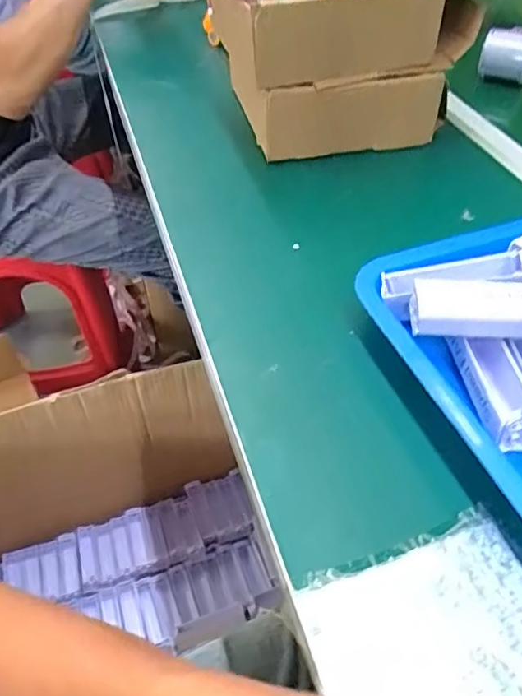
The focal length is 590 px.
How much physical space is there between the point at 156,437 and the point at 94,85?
0.888 meters

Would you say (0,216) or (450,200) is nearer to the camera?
(450,200)

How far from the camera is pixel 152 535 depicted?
101.3 centimetres

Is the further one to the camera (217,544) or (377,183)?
(217,544)

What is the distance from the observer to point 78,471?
0.895m

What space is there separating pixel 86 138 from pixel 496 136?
993 mm

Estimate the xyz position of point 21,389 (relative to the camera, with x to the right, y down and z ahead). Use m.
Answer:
(-0.470, 0.081, 1.176)

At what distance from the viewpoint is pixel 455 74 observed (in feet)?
2.462

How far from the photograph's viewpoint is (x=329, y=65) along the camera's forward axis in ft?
1.793

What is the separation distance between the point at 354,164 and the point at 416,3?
0.162 meters

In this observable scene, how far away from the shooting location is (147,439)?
0.898 m

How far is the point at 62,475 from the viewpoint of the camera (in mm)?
886

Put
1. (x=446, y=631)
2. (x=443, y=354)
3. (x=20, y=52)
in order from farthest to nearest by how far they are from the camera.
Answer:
(x=20, y=52)
(x=443, y=354)
(x=446, y=631)

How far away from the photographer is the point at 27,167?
3.148ft

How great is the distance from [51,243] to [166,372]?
0.304 metres

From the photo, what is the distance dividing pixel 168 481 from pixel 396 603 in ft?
2.347

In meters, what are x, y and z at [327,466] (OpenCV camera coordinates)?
(0.098, 0.174, 0.867)

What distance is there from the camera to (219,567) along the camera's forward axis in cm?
97.2

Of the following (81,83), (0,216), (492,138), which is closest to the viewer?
(492,138)

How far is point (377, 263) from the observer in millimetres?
428

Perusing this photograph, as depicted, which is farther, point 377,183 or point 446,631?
point 377,183

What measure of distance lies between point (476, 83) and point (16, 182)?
714 mm

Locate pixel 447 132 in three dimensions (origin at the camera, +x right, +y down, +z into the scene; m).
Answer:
(0.204, -0.236, 0.628)
